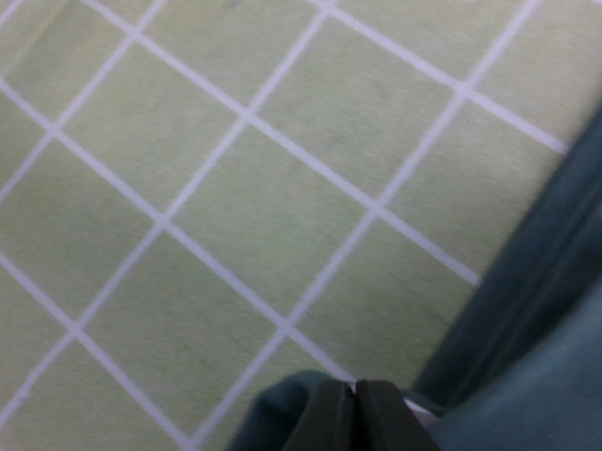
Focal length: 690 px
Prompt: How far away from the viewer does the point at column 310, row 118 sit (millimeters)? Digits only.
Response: 212

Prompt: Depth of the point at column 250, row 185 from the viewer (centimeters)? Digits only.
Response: 21.1

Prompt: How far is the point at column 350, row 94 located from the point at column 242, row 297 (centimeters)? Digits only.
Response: 6.9

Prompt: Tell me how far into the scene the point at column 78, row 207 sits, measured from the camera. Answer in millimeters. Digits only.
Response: 229

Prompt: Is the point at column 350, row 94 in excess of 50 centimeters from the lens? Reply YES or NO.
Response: NO.

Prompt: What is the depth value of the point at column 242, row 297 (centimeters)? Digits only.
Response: 20.0

